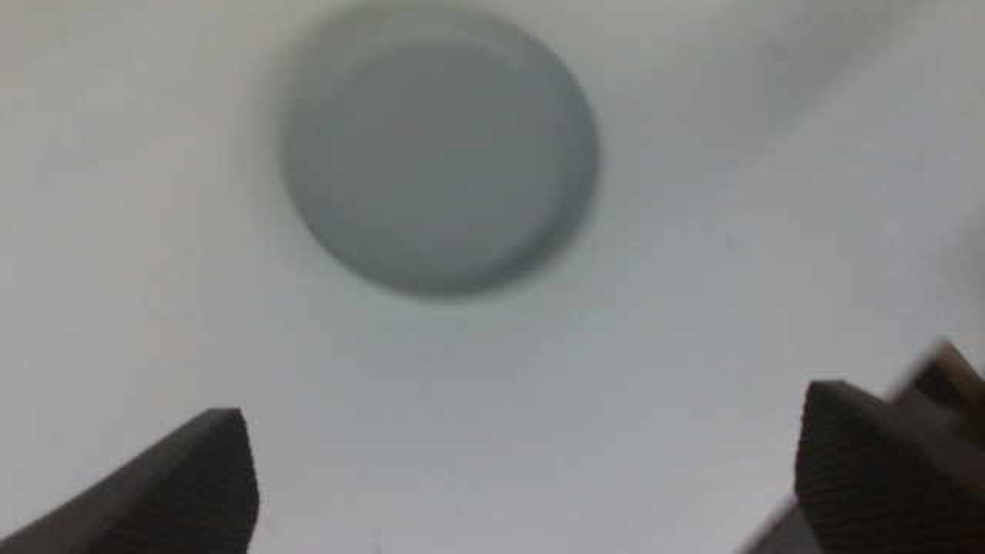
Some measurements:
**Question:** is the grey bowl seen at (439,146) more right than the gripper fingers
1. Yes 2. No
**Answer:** 2. No

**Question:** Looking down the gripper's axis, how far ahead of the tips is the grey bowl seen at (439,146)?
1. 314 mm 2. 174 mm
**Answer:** 1. 314 mm

